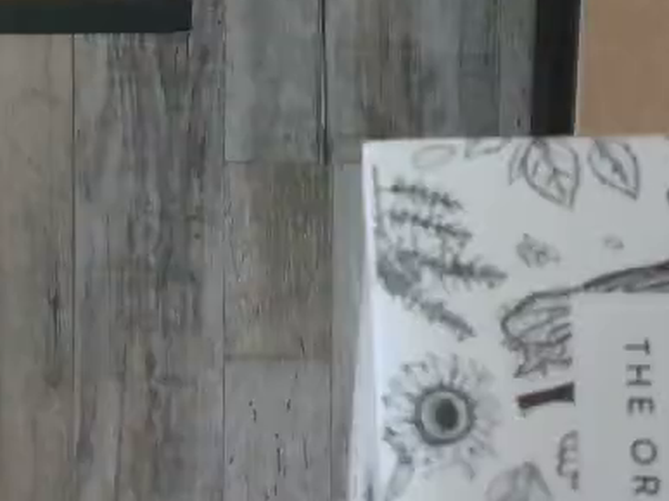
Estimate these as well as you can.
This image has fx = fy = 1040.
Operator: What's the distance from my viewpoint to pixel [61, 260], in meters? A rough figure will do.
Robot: Looks like 0.50 meters.
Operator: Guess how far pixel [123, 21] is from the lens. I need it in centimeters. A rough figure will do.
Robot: The depth is 50 centimeters.
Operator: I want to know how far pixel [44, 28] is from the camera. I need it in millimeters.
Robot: I'd say 494 millimeters.
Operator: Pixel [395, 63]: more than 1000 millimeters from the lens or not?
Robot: No
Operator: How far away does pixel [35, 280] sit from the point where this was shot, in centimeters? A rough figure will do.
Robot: Around 50 centimeters.
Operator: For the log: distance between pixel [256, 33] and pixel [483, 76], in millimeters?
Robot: Around 112 millimeters, point to point.
